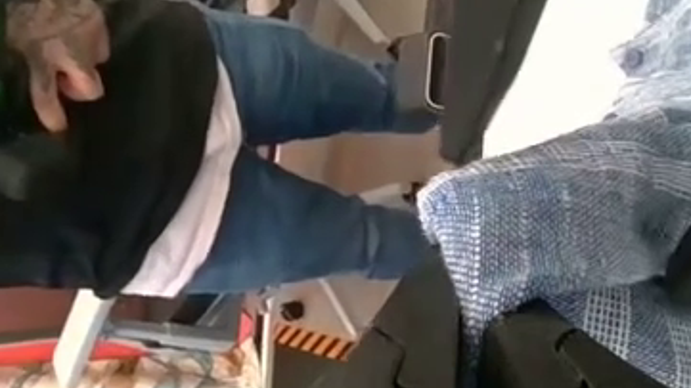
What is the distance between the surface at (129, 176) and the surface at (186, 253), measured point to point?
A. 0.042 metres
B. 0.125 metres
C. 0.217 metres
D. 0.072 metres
B.
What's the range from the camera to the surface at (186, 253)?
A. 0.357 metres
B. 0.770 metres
B.
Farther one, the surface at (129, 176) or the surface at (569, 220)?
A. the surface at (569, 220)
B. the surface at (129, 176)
B.
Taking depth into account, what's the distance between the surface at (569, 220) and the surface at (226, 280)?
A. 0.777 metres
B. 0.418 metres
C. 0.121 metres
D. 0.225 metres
A.
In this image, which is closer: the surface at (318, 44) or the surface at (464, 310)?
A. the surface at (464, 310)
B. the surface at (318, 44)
A.
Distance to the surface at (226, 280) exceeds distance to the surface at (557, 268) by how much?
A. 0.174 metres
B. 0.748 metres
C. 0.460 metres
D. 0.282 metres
B.
